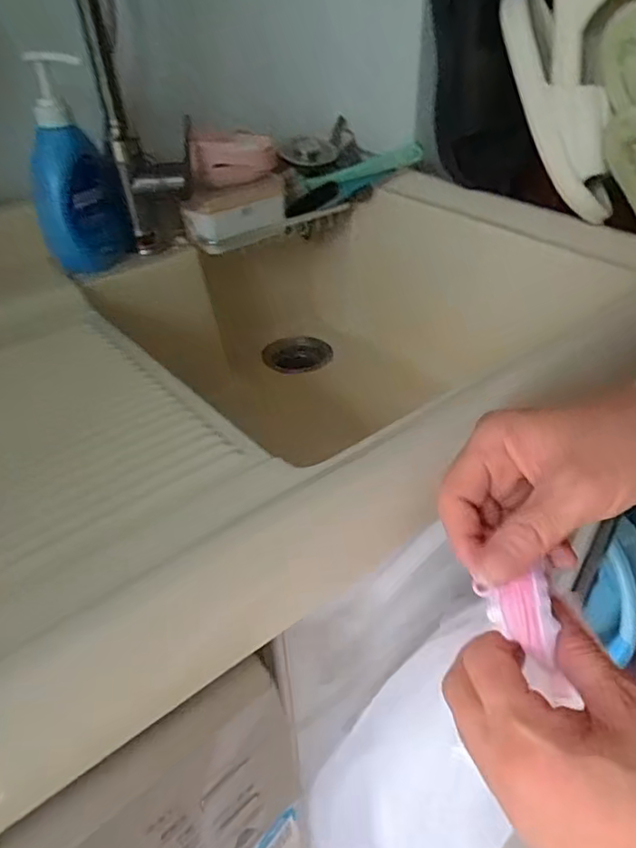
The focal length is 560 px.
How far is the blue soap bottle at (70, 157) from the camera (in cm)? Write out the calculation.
Opposite edges: (33, 51), (98, 273)
True span ~ 26.8 cm
Span in the image = sqrt((98 - 33)**2 + (273 - 51)**2) = 231 px
Distance = focal length * true span / span in the image = 560 * 26.8 / 231 = 65.0 cm
